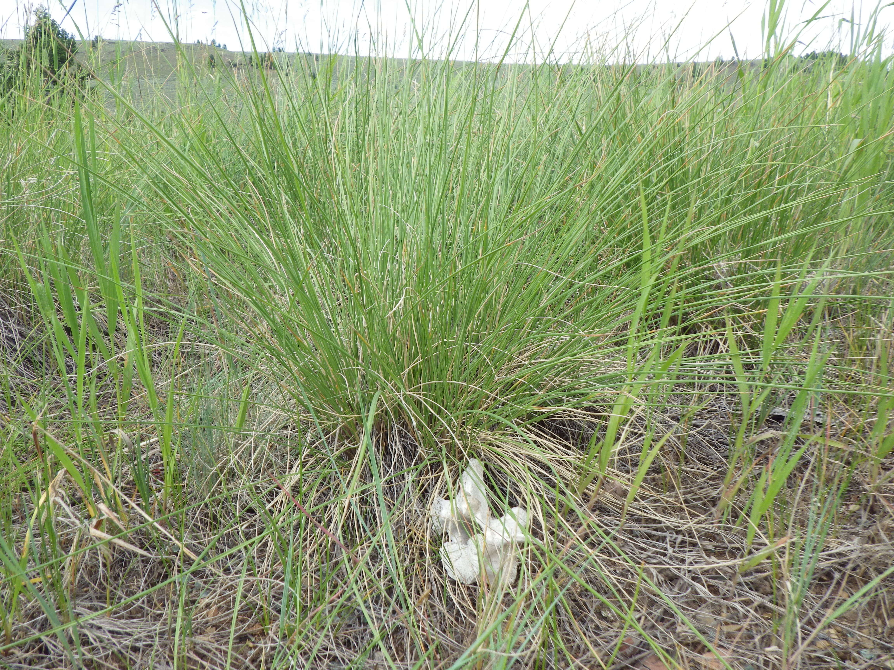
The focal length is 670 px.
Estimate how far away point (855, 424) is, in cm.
74.2
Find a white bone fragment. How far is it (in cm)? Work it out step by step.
Location: (480, 543)
Opposite edges: (462, 473), (493, 582)
Size in pixels = √((493 − 462)² + (582 − 473)²) = 113 px
Physical size ≈ 11.0 cm
Depth = focal length × physical size ÷ size in pixels = 670 × 11.0 ÷ 113 = 65.2 cm
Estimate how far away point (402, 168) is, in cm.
78.8
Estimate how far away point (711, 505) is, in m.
0.722
